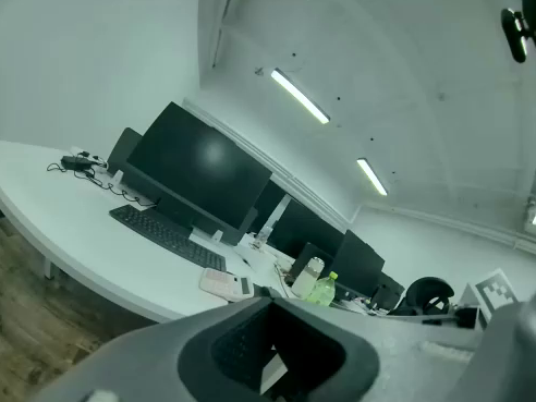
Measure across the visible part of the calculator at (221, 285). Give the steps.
True span ≈ 15.1 cm
Edge pixels: (199, 280), (254, 293)
Apparent span = √((254 - 199)² + (293 - 280)²) = 57 px
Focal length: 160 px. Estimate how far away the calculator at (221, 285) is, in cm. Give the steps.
Distance from the camera = focal length × true span / apparent span = 160 × 15.1 / 57 = 42.4 cm
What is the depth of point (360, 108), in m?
2.166
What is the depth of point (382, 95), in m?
1.754
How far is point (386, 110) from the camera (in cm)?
192.1
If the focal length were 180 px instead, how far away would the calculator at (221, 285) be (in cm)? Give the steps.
Distance from the camera = focal length × true span / apparent span = 180 × 15.1 / 57 = 47.7 cm
